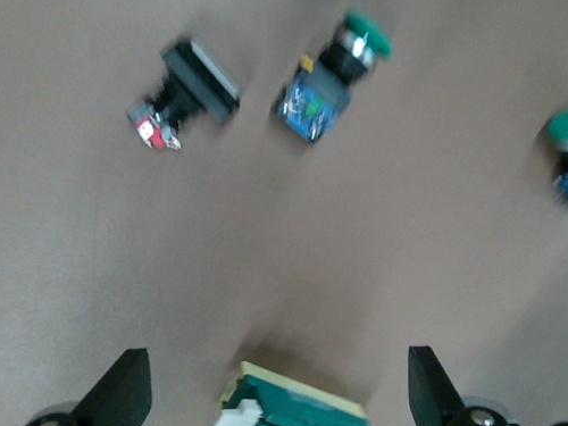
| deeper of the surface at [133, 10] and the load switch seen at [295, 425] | load switch seen at [295, 425] |
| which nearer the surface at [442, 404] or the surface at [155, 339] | surface at [442, 404] |
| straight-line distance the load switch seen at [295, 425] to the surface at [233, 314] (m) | 0.092 |
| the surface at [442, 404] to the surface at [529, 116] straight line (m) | 0.287 |
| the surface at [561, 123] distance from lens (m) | 0.316 |
